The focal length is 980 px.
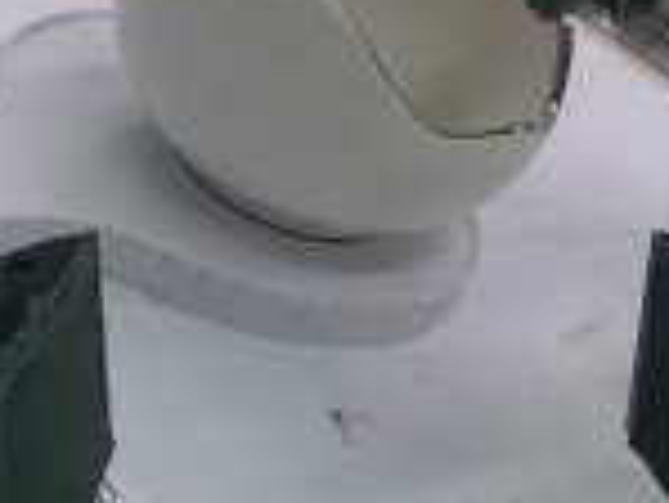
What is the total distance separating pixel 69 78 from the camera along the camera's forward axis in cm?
31.2

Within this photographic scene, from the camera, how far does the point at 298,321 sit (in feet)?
0.88

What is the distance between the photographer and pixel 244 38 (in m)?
0.24

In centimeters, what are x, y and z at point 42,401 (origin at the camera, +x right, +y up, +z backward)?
(-2.6, -1.3, -8.4)

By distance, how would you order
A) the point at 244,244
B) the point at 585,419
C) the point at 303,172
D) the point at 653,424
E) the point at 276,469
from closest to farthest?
the point at 653,424 < the point at 276,469 < the point at 303,172 < the point at 244,244 < the point at 585,419

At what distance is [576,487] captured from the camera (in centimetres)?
27.4

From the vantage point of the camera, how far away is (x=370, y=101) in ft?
0.78

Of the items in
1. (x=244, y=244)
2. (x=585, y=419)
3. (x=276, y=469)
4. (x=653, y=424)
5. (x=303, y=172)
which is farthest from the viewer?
(x=585, y=419)

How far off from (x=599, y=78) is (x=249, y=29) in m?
0.45

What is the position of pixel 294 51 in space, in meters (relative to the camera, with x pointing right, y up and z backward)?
(-0.010, 0.047, -0.235)

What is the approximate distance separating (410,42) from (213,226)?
0.11 m

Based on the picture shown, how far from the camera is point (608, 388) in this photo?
326 mm

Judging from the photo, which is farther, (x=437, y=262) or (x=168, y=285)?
(x=437, y=262)

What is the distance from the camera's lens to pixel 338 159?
251 millimetres

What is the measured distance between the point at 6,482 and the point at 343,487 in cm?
16.6

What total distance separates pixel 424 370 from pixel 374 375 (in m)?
0.02

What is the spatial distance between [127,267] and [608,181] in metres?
0.30

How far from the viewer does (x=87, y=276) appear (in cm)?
9.9

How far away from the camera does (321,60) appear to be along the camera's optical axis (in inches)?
9.22

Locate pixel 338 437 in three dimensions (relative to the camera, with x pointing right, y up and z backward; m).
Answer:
(0.001, -0.047, -0.247)

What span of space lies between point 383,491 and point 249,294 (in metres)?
0.06
